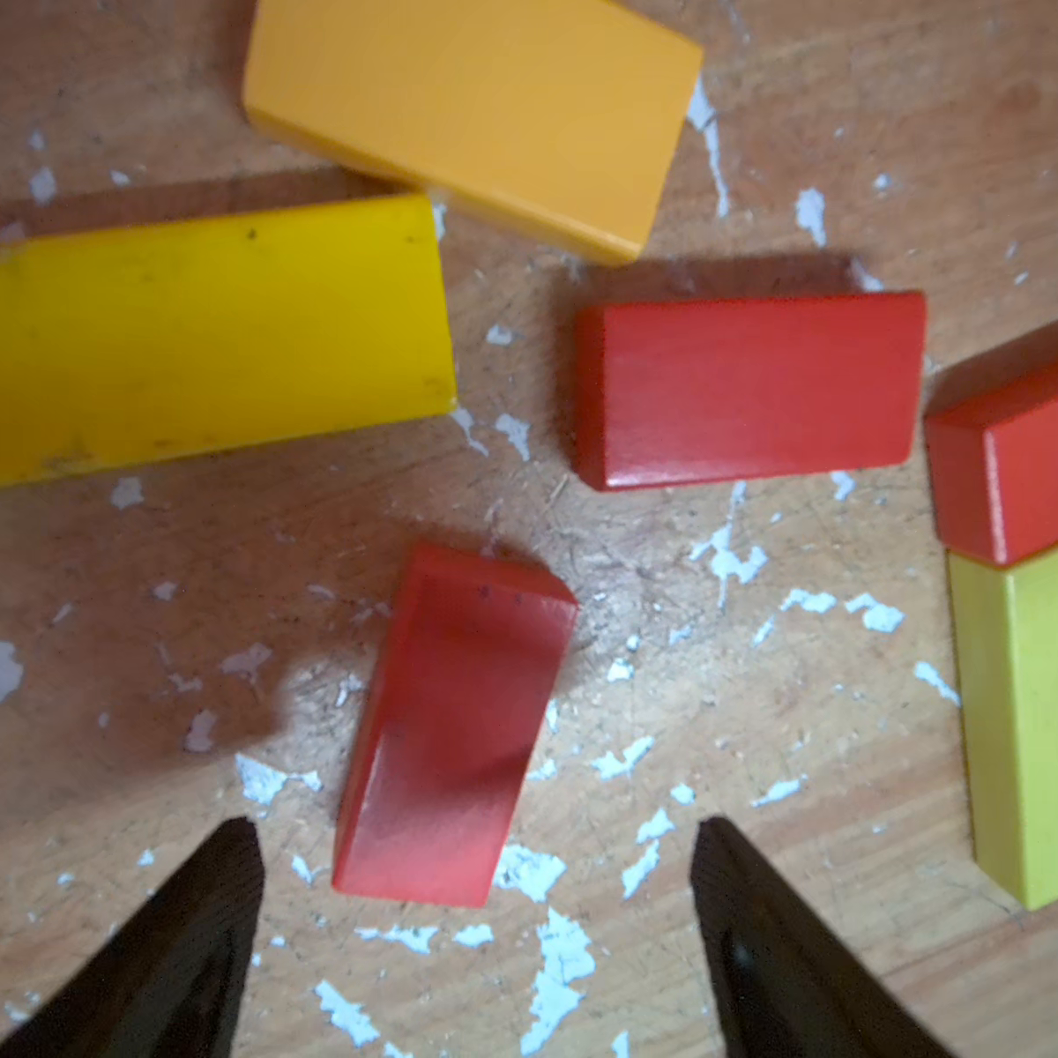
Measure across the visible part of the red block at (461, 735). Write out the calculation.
Actual size: about 3.1 cm
Edge pixels: (366, 709), (529, 755)
Size in pixels = sqrt((529 - 366)^2 + (755 - 709)^2) = 169 px
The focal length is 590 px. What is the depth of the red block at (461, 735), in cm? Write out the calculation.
Distance = focal length * actual size / size in pixels = 590 * 3.1 / 169 = 10.8 cm
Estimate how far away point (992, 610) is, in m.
0.13
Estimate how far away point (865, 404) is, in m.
0.10
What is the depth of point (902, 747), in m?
0.14
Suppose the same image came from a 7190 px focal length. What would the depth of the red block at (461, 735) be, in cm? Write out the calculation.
Distance = focal length * actual size / size in pixels = 7190 * 3.1 / 169 = 131.9 cm
